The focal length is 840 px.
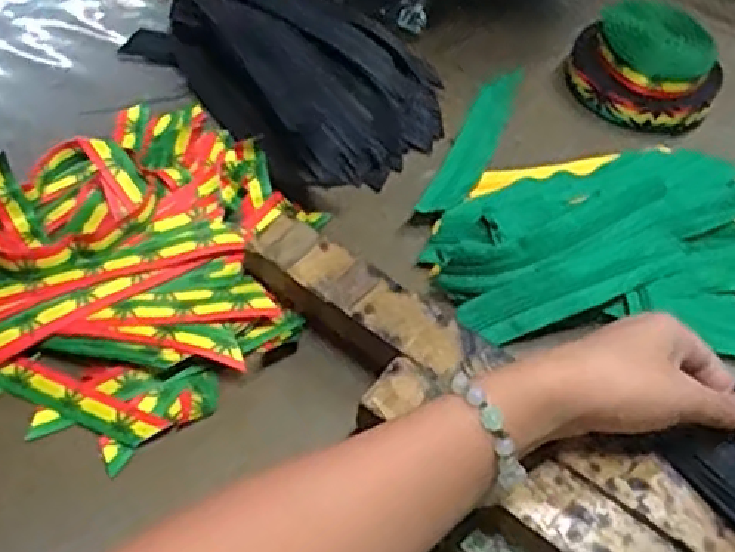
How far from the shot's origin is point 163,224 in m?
0.504

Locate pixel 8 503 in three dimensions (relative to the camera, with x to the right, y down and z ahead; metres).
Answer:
(-0.177, 0.112, 0.412)

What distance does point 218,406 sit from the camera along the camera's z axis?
1.494 ft

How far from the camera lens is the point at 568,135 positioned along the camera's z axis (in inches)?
25.15

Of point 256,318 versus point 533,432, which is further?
point 256,318

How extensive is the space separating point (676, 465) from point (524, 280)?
136 millimetres

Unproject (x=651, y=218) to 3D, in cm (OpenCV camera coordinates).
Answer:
(18.0, -3.7, 53.6)

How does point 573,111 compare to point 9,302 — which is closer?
point 9,302

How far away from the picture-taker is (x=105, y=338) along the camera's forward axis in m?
0.458

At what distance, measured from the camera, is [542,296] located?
0.494 metres

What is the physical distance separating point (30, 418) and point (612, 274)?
34.2 cm

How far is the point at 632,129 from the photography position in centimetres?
65.0

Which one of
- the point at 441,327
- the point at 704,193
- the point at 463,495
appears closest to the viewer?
the point at 463,495

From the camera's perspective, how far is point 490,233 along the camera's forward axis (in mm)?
512

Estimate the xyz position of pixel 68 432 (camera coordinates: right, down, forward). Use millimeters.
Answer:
(-157, 82, 438)

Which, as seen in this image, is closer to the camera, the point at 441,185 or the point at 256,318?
the point at 256,318

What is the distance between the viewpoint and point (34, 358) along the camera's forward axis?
0.460 meters

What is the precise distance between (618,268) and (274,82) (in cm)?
27.2

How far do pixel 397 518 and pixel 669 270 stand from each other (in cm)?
28.0

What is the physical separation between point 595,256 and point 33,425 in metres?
0.334

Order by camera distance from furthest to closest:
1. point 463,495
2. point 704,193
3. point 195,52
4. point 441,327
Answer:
point 195,52, point 704,193, point 441,327, point 463,495

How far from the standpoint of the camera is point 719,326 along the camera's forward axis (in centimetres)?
51.8

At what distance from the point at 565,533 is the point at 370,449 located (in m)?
0.113
